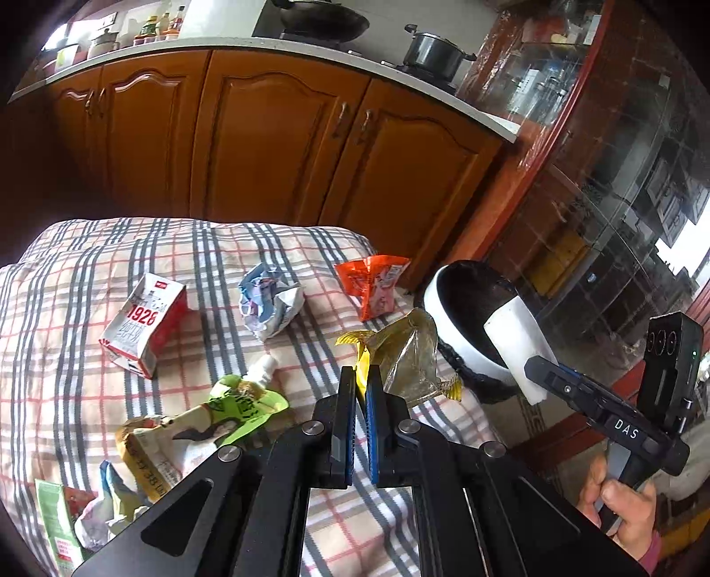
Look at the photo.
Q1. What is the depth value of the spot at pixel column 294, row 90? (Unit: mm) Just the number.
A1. 549

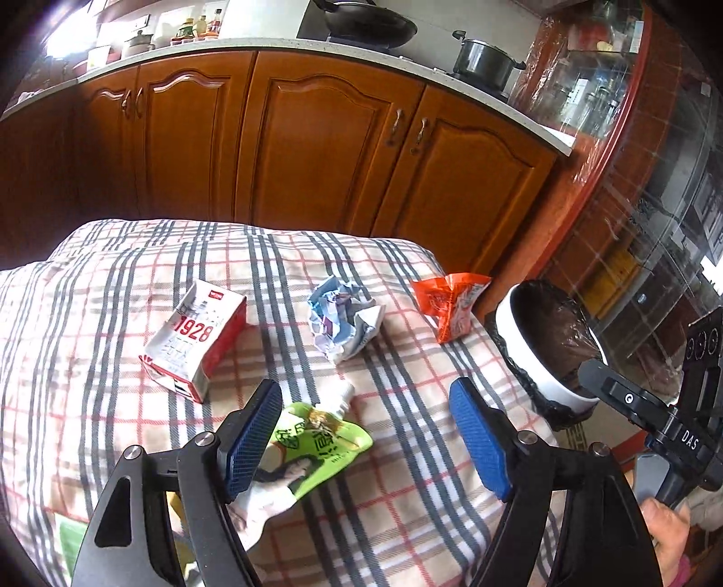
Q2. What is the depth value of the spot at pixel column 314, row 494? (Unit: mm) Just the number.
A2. 144

